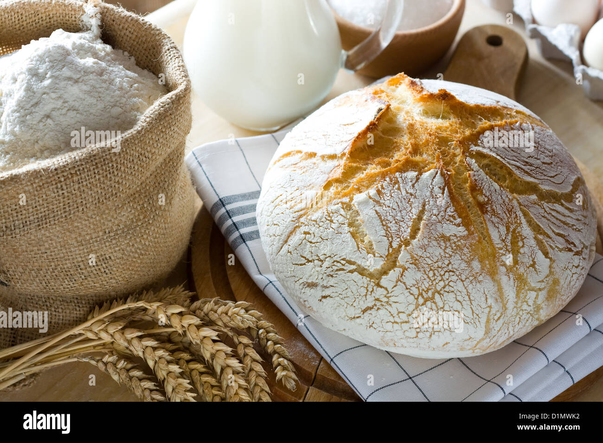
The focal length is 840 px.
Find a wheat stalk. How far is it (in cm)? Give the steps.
Location: (255, 329)
Opposite edges: (205, 299), (297, 380)
Size in pixels = sqrt((297 - 205)^2 + (380 - 299)^2) = 123 px
Real size ≈ 7.9 cm
Distance from the camera = focal length * real size / size in pixels = 840 * 7.9 / 123 = 54.0 cm
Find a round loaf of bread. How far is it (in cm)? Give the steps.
Location: (426, 218)
Opposite edges: (261, 197), (594, 240)
Size in pixels = sqrt((594 - 261)^2 + (240 - 197)^2) = 336 px
Real size ≈ 21.4 cm
Distance from the camera = focal length * real size / size in pixels = 840 * 21.4 / 336 = 53.5 cm
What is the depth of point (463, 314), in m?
0.52
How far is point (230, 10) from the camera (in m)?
0.62
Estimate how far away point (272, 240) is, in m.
0.56
